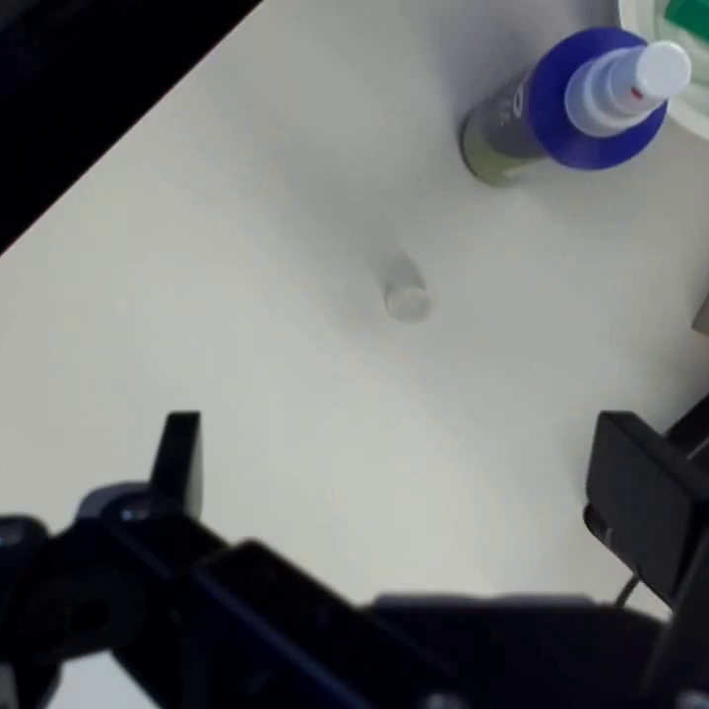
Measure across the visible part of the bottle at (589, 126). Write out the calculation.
Actual size ≈ 5.0 cm
Edge pixels: (539, 60), (617, 164)
Size in the image = sqrt((617 - 539)^2 + (164 - 60)^2) = 130 px
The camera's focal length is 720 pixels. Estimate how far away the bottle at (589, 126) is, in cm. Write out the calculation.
Depth = focal length * actual size / size in the image = 720 * 5.0 / 130 = 27.7 cm
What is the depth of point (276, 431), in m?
0.446
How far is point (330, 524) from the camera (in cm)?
45.5
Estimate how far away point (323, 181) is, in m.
0.418
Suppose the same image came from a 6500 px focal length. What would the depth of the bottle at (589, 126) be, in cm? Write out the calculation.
Depth = focal length * actual size / size in the image = 6500 * 5.0 / 130 = 250.0 cm
